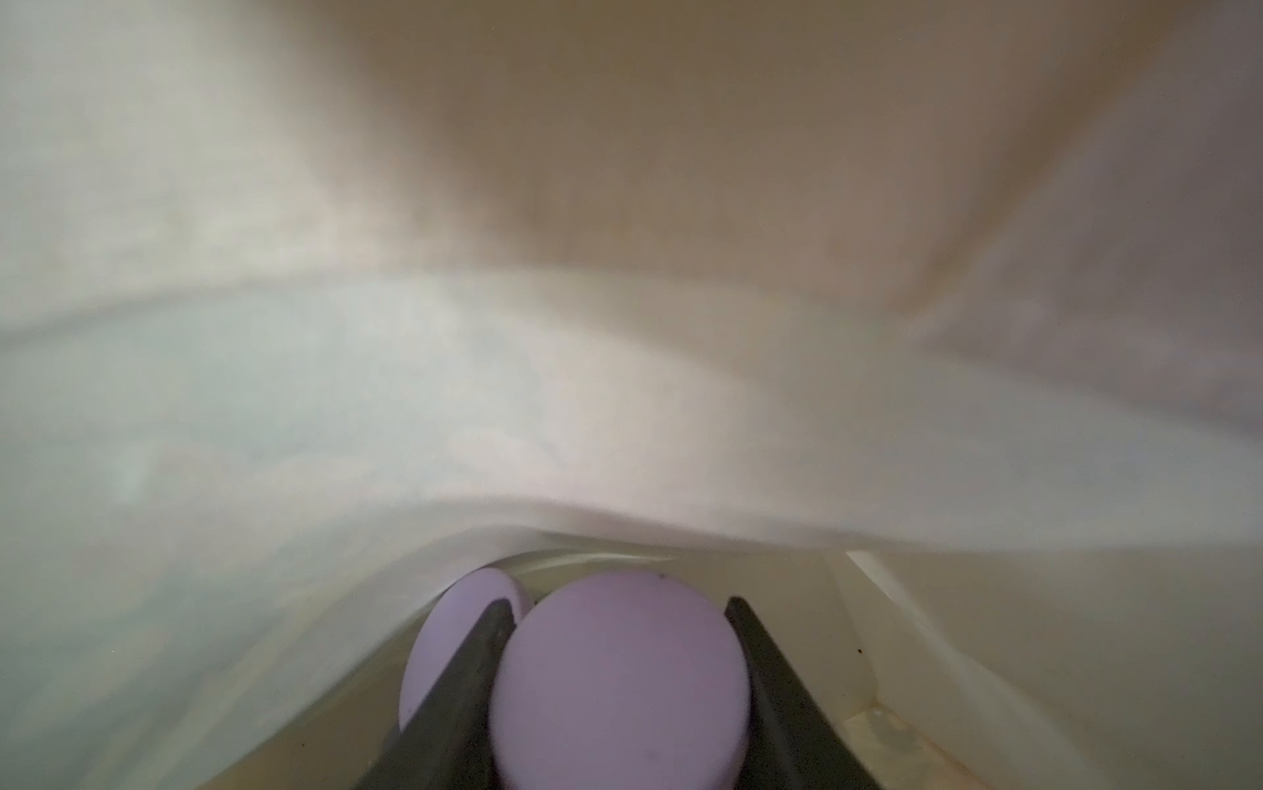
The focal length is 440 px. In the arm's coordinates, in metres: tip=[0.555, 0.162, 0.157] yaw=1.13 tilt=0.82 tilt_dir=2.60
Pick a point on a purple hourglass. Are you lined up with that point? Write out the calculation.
Purple hourglass: at (619, 684)
Going straight down, the gripper lands at: (624, 637)
Offset right in the image ≈ -0.005 m
Offset up in the image ≈ -0.002 m
Image right, in the arm's axes = (cos(yaw), sin(yaw)) = (cos(1.13), sin(1.13)) = (0.427, 0.904)
Image up, in the arm's axes = (-sin(yaw), cos(yaw)) = (-0.904, 0.427)
Move = offset right · image right + offset up · image up = -0.005 · (0.427, 0.904) + (-0.002) · (-0.904, 0.427) = (0.000, -0.005) m
Goal = tip + move = (0.555, 0.162) + (0.000, -0.005) = (0.555, 0.157) m
Length of the move = √(0.000² + (-0.005)²) = 0.005 m
Lined up (within 0.02 m)? 0.005 < 0.02, so yes
